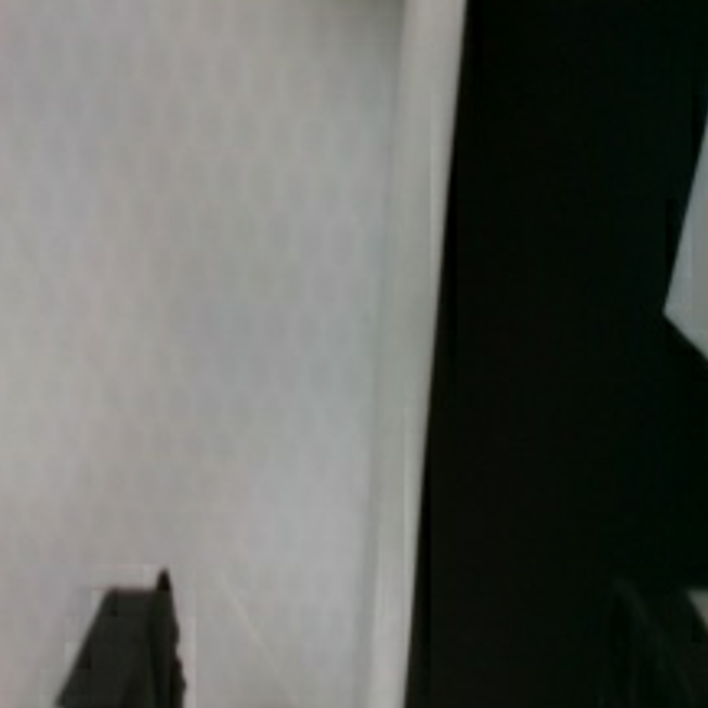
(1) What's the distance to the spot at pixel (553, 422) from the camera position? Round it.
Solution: 12 cm.
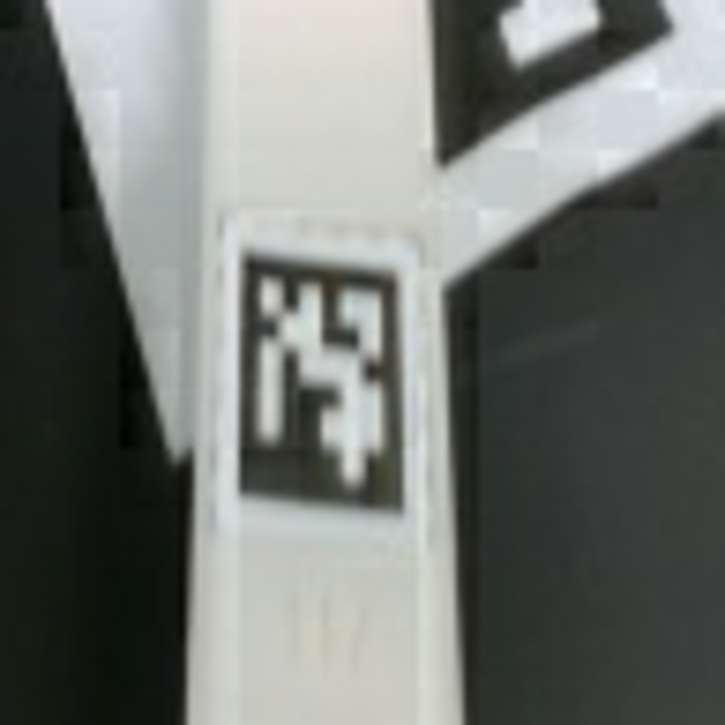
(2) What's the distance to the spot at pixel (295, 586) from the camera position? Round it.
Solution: 13 cm.
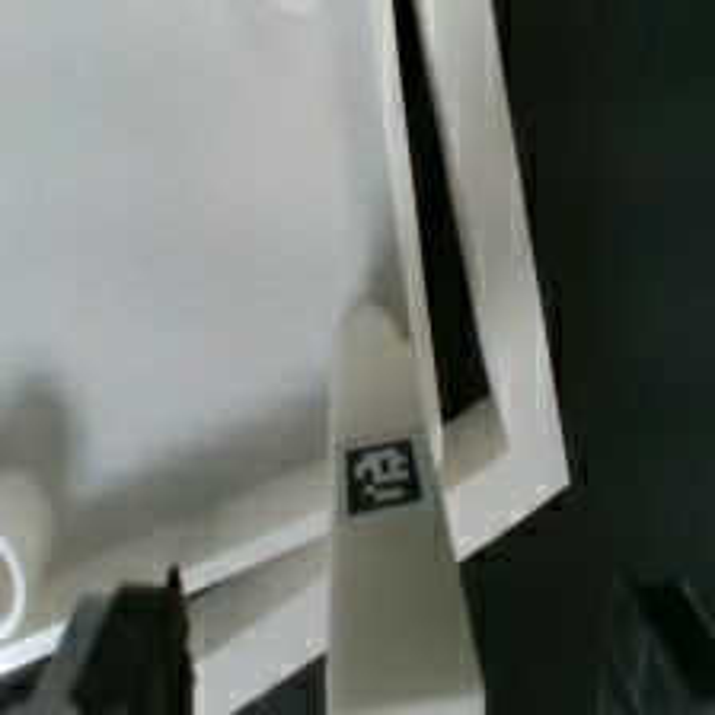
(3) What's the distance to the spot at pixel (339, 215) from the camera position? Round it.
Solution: 21 cm.
